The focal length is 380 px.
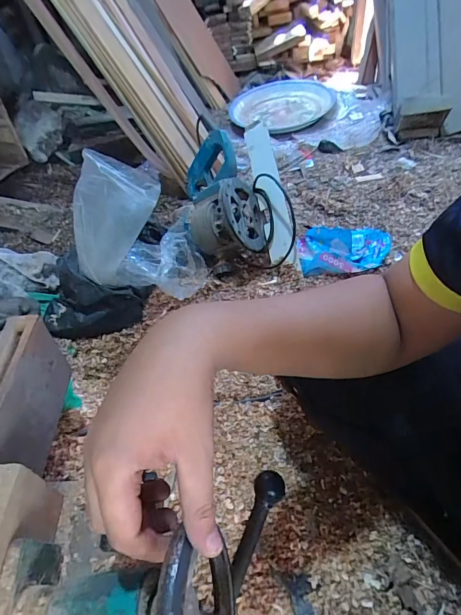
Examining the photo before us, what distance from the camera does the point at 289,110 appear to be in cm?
150.2

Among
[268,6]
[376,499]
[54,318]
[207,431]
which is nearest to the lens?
[207,431]

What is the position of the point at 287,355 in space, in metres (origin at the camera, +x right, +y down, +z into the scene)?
(0.046, 0.039, 0.307)

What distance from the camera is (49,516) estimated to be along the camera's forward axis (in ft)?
1.096

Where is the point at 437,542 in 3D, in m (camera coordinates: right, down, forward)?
(0.253, 0.288, 0.462)

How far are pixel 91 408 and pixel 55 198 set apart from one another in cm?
83.2

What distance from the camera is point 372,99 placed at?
4.677 ft

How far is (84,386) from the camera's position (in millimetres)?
624

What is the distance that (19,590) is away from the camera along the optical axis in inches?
10.65

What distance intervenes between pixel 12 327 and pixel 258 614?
0.414m

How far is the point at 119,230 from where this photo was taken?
63.9 cm

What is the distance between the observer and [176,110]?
0.982 metres

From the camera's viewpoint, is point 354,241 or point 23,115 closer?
point 354,241

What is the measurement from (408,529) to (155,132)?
95.8 cm

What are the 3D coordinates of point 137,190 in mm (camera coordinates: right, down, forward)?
(-155, -194, 628)

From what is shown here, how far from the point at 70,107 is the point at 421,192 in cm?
120.6

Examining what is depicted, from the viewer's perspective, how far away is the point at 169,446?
23.2 centimetres

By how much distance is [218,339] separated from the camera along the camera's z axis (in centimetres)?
25.2

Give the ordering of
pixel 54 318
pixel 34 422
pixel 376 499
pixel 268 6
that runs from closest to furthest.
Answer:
pixel 34 422
pixel 376 499
pixel 54 318
pixel 268 6

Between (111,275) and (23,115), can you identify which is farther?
(23,115)

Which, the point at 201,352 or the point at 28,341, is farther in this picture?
the point at 28,341

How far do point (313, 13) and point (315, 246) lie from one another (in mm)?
1545

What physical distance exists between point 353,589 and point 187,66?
146.4 cm
